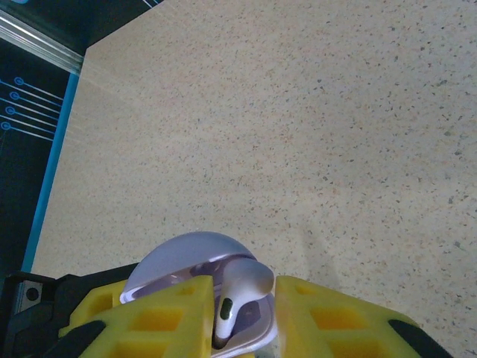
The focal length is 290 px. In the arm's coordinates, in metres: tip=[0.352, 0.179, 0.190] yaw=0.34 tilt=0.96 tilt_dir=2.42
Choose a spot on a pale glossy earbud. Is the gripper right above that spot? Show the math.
Pale glossy earbud: pixel (240, 283)
Spot straight below the gripper: (243, 290)
Error right in the picture: about 0.004 m
Error up in the picture: about 0.002 m
Picture right, in the arm's axes = (cos(yaw), sin(yaw)) = (cos(0.34), sin(0.34)) = (0.943, 0.333)
Picture up, in the arm's axes = (-sin(yaw), cos(yaw)) = (-0.333, 0.943)
Move = error right * picture right + error up * picture up = 0.004 * (0.943, 0.333) + 0.002 * (-0.333, 0.943) = (0.003, 0.003) m
New position = tip + move = (0.352, 0.179) + (0.003, 0.003) = (0.355, 0.182) m
Distance to move = sqrt(0.003^2 + 0.003^2) = 0.004 m
Lined up (within 0.02 m)? 0.004 < 0.02, so yes
